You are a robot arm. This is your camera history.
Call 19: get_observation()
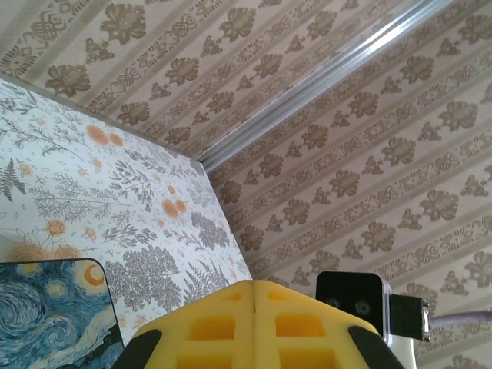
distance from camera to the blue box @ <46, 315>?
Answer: 21.9 centimetres
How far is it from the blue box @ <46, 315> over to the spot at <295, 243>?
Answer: 57.2 centimetres
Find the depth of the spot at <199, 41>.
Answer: 53.6 centimetres
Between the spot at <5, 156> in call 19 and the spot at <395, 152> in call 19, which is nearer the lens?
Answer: the spot at <5, 156> in call 19
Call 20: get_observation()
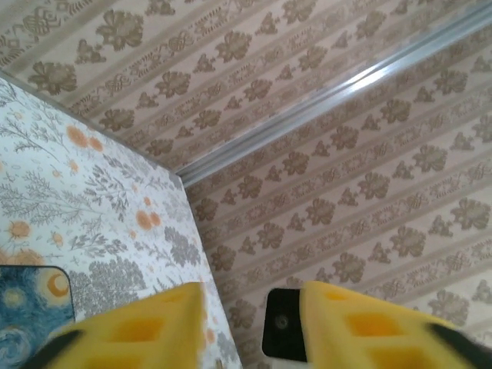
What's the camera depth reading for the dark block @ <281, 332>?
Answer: 18.2 centimetres
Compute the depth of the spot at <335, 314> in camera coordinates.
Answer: 6.9 centimetres
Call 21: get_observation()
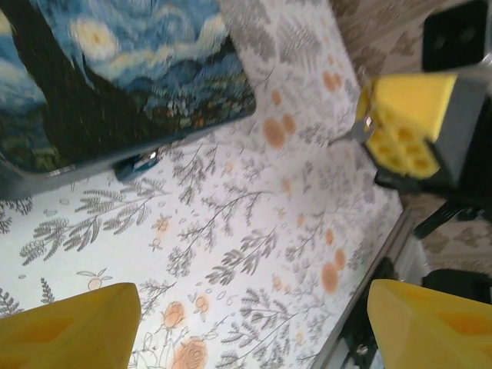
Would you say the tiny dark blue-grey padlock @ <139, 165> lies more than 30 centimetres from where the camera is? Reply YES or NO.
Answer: NO
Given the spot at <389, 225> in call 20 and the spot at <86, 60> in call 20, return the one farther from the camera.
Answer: the spot at <389, 225> in call 20
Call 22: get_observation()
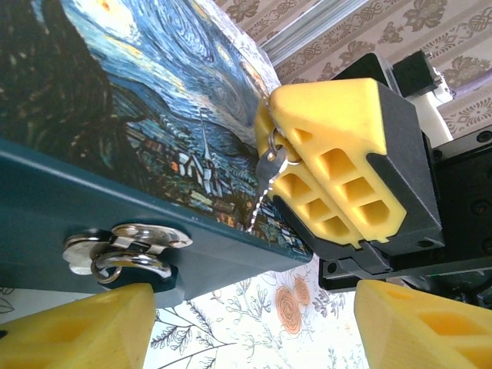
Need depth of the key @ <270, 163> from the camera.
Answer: 10.3 centimetres
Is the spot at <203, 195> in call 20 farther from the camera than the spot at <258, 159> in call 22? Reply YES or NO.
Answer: YES
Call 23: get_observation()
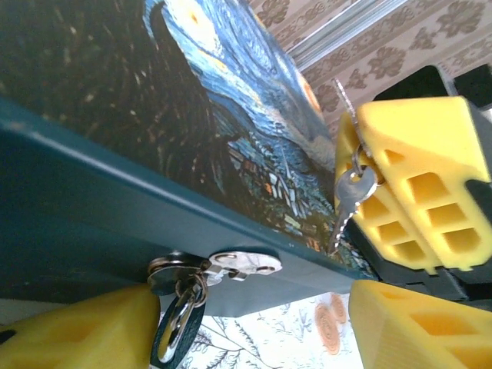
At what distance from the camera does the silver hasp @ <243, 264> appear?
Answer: 7.3 centimetres
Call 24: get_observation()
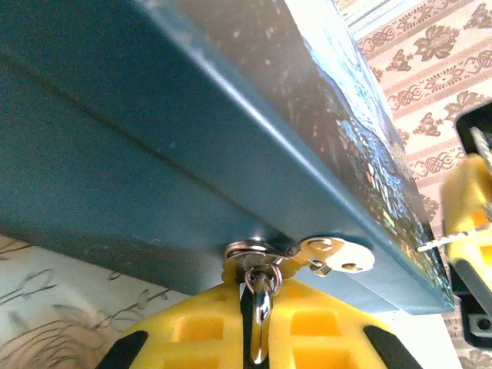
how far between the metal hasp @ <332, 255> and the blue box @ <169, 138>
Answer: 4.7 centimetres
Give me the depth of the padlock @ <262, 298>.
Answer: 7.2 centimetres
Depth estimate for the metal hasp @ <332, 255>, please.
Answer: 6.9 centimetres
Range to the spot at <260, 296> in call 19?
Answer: 7.8 centimetres
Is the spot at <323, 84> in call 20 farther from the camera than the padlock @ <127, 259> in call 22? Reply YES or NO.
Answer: YES
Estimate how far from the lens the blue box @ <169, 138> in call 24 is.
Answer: 4.3 centimetres
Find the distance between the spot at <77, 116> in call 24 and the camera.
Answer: 4.0 centimetres
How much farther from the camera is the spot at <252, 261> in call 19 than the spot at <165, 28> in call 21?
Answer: 57.3 centimetres
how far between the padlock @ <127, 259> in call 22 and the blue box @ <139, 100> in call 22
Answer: 4.0 centimetres
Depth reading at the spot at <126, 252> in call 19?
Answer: 42.2 centimetres
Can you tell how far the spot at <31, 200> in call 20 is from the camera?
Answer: 35.5 centimetres
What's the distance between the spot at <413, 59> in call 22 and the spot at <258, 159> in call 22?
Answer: 11.3 centimetres
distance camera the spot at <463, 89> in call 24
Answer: 52.8 centimetres
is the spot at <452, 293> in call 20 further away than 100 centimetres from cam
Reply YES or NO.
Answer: NO
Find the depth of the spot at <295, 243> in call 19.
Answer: 72.6 centimetres
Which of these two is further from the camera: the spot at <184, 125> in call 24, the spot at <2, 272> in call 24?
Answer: the spot at <2, 272> in call 24
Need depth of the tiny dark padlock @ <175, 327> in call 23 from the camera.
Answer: 8.2 centimetres
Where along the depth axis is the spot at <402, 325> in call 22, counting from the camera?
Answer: 6.6 centimetres
